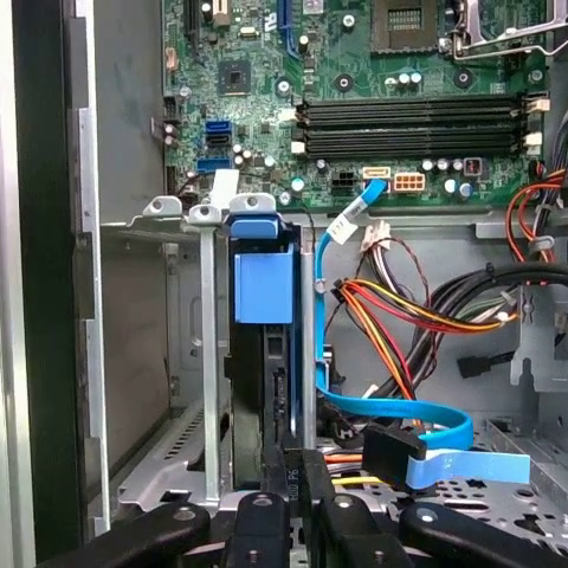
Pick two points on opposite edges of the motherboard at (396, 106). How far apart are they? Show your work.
True span ≈ 23.4 cm
Edges: (165, 106), (542, 106)
Apparent span = 542 - 165 = 377 px
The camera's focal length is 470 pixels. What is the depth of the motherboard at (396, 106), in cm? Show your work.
Distance = focal length * true span / apparent span = 470 * 23.4 / 377 = 29.2 cm
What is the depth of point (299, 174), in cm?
30.9
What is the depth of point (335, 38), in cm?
30.3
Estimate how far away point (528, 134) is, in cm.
27.6
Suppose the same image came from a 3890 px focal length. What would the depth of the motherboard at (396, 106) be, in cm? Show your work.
Distance = focal length * true span / apparent span = 3890 * 23.4 / 377 = 241.4 cm
